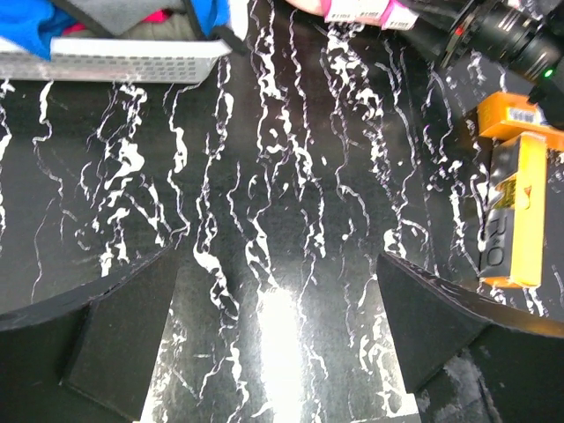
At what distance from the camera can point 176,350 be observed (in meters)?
0.338

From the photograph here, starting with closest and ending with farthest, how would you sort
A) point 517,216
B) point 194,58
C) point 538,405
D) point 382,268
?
point 538,405, point 382,268, point 194,58, point 517,216

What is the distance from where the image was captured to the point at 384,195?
42.4 centimetres

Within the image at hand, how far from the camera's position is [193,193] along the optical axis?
37.7 centimetres

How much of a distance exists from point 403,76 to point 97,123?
0.394 meters

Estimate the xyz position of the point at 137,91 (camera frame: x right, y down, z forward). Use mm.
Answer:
(-168, -142, 391)

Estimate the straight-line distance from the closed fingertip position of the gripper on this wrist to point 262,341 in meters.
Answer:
0.236

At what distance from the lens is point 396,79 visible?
0.469 m

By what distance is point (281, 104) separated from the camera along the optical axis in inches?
16.72

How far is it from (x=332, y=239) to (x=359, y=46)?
275 mm

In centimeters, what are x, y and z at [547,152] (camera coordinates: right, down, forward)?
(38.4, -9.1, 49.4)

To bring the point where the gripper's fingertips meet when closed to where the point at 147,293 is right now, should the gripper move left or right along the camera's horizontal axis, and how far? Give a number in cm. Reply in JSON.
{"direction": "left", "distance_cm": 4.4}

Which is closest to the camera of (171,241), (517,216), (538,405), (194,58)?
(538,405)

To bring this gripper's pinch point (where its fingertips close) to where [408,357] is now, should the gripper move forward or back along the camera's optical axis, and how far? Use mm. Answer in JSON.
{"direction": "back", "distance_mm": 35}

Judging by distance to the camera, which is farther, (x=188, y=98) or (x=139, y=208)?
(x=188, y=98)

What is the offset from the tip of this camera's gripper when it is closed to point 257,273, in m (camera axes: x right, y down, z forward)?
(-0.026, 0.044, 0.222)

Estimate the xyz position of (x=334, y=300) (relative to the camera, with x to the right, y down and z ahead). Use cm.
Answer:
(5.7, 9.6, 38.1)

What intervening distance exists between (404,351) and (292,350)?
0.261m

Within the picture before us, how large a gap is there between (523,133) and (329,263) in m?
0.301

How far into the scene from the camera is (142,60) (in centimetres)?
32.6

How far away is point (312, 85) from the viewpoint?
44.0 cm

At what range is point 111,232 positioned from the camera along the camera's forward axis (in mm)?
350

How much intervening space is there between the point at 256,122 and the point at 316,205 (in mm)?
123

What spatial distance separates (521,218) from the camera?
396 mm

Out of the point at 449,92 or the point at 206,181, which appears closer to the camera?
the point at 206,181

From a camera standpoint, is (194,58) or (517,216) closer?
(194,58)

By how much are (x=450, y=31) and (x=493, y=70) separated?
0.518 feet
